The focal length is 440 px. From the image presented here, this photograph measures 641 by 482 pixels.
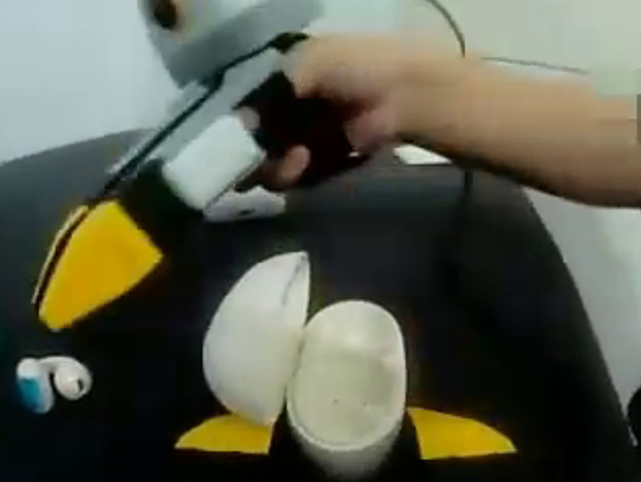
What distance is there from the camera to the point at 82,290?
127 mm

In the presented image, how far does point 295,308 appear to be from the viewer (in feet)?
0.377

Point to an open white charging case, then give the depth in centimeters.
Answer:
[345, 382], 10.4 centimeters

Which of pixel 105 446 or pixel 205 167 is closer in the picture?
pixel 105 446

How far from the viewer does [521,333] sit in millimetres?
176

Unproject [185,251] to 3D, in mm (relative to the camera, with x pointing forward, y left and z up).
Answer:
(255, 82, -7)

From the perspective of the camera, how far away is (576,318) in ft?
0.598

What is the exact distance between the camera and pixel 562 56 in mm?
613

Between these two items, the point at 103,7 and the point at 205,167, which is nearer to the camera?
the point at 205,167

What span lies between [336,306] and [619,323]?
33.65 inches

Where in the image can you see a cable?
(447, 13)

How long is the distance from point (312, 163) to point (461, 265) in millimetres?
105

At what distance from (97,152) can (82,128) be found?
0.607ft

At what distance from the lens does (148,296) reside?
20.2 centimetres

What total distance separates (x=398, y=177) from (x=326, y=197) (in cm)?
10.9

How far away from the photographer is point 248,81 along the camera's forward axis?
0.158 meters

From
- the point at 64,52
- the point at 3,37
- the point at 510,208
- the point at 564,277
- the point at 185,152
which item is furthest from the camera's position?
the point at 64,52

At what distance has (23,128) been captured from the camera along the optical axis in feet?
1.856

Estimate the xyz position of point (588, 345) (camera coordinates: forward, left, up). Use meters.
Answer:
(0.162, -0.118, -0.049)
